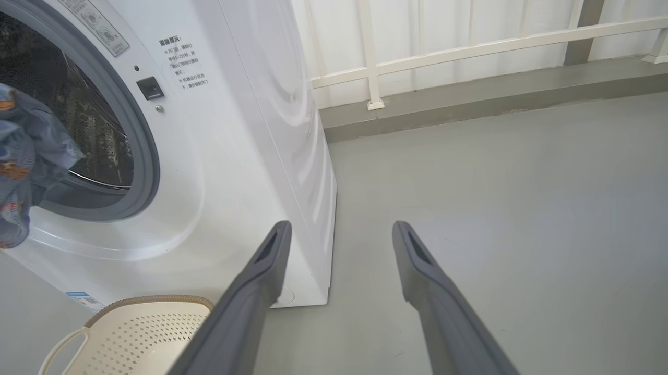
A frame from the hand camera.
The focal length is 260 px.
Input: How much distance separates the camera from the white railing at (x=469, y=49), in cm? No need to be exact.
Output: 90
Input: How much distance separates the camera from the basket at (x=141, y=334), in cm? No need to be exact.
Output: 51
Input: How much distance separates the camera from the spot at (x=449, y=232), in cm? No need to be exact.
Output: 58
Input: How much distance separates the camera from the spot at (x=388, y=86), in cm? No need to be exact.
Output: 105
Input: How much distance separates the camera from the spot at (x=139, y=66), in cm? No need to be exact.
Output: 26
